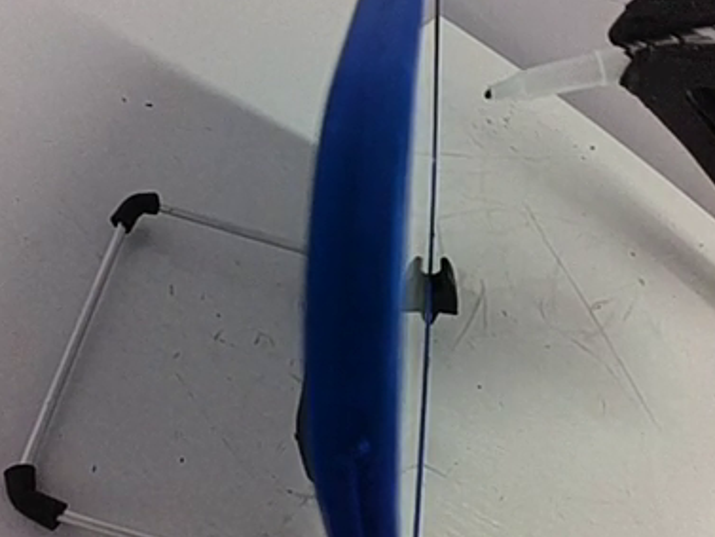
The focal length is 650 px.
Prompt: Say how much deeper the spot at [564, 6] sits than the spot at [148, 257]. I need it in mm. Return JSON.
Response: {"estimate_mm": 323}

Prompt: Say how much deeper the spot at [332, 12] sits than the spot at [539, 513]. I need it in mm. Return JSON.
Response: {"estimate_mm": 259}

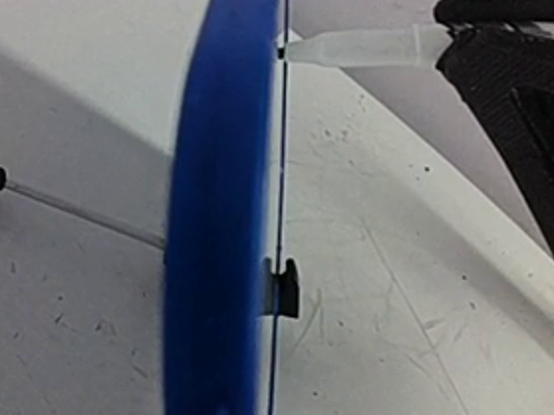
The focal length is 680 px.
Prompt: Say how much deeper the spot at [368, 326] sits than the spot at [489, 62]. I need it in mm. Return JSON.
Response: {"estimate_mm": 259}

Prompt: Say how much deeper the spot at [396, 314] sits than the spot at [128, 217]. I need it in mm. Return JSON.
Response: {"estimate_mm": 88}

